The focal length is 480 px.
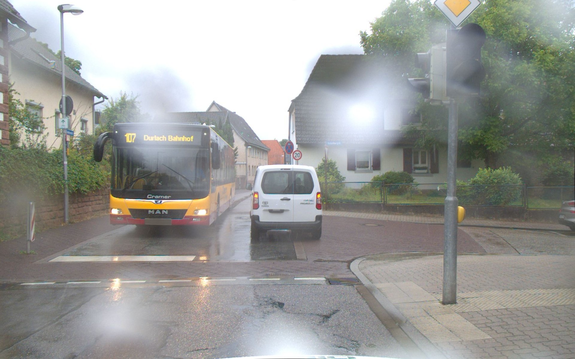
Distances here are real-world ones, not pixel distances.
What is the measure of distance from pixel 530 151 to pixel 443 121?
9225 mm

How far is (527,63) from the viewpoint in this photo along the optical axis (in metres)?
24.5

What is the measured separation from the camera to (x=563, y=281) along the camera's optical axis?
695cm

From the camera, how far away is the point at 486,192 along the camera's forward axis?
19054mm

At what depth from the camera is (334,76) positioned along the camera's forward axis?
33292mm

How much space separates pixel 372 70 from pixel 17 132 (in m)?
16.5

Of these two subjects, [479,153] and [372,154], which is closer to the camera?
[479,153]

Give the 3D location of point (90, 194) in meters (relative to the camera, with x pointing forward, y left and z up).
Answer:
(16.93, 7.07, -0.61)

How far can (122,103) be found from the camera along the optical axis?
36964 millimetres

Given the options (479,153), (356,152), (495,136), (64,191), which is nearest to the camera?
(64,191)

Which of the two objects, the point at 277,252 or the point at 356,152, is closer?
the point at 277,252

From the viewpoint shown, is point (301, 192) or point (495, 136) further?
point (495, 136)

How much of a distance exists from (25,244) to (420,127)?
971 inches

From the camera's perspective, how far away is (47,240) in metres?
11.5

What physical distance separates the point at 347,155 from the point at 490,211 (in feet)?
39.9

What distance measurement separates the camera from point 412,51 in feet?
19.9

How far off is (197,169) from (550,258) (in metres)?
8.82

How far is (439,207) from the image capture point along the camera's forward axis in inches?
760

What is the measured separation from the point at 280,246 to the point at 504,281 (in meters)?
5.48

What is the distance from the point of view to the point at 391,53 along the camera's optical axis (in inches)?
239

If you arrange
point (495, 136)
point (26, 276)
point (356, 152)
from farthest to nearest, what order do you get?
point (356, 152)
point (495, 136)
point (26, 276)

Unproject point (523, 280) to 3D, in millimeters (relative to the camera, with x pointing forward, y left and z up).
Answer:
(7037, -3370, -1440)

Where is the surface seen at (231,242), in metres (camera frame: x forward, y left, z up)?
(11.59, 1.45, -1.51)
